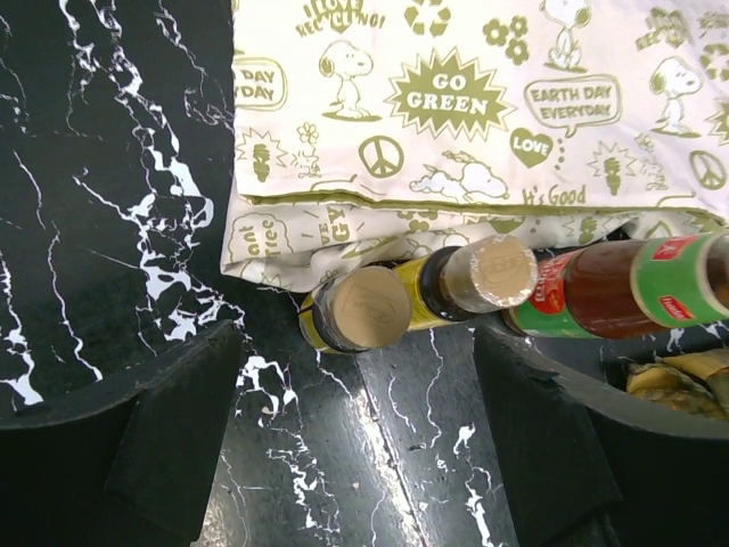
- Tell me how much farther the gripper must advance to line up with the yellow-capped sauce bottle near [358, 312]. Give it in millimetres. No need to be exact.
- roughly 9 mm
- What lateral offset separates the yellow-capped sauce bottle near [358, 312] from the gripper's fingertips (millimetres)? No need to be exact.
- 1 mm to the left
